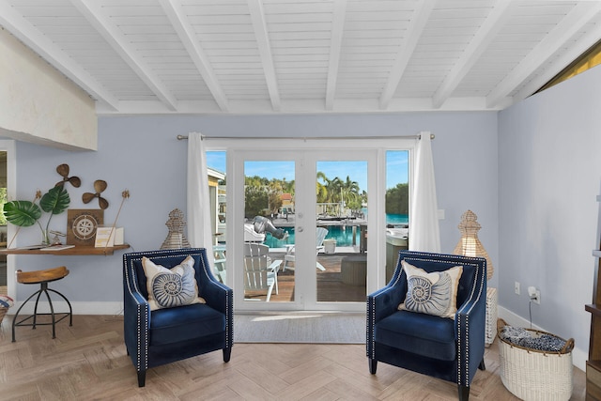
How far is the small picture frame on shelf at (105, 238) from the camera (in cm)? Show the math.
Edges: (95, 237), (114, 237)
True size ≈ 21.5 cm
Apparent size = 114 − 95 = 19 px
Focal length ≈ 330 px
Distance from the camera = focal length × true size / apparent size = 330 × 21.5 / 19 = 373.4 cm
